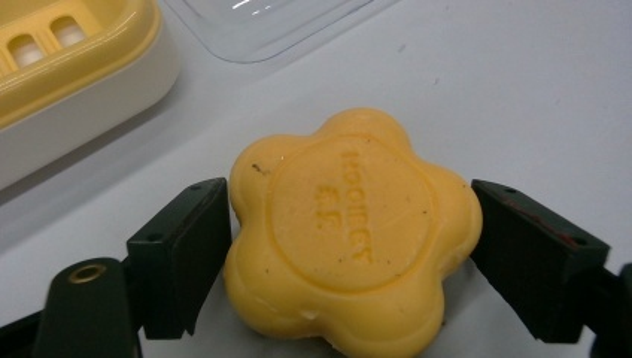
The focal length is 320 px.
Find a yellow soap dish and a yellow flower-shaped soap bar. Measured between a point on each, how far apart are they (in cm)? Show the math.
Yellow soap dish: at (91, 64), depth ≈ 9.5 cm
Yellow flower-shaped soap bar: at (361, 218), depth ≈ 7.2 cm
Offset across the image ≈ 8.7 cm
Depth offset = 9.5 − 7.2 = 2.3 cm
Total distance = √(offset across the image² + depth offset²) = √(8.7² + 2.3²) = 9.0 cm
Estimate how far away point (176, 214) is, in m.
0.071
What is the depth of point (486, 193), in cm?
7.9
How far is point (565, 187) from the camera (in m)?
0.112
